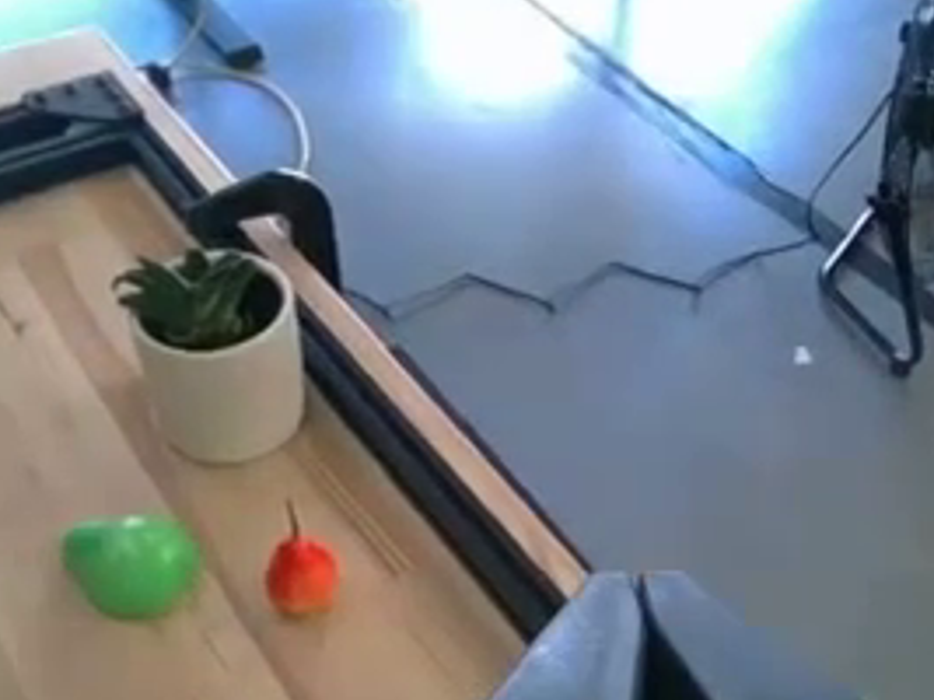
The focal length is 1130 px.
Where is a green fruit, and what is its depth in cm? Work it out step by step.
Position in the image: (127, 554)
Edges: (64, 567), (197, 567)
Span in the image = 197 − 64 = 133 px
Physical span ≈ 5.7 cm
Depth = focal length × physical span ÷ span in the image = 1130 × 5.7 ÷ 133 = 48.4 cm
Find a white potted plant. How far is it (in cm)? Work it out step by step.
Position in the image: (208, 299)
Edges: (193, 252), (253, 457)
Span in the image = √((253 − 193)² + (457 − 252)²) = 214 px
Physical span ≈ 10.2 cm
Depth = focal length × physical span ÷ span in the image = 1130 × 10.2 ÷ 214 = 53.9 cm
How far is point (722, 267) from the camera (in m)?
2.089
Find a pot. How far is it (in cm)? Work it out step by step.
Position in the image: (222, 393)
Edges: (144, 383), (299, 342)
Span in the image = √((299 − 144)² + (383 − 342)²) = 160 px
Physical span ≈ 7.5 cm
Depth = focal length × physical span ÷ span in the image = 1130 × 7.5 ÷ 160 = 53.0 cm
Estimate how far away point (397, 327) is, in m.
1.932
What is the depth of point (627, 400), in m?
1.835
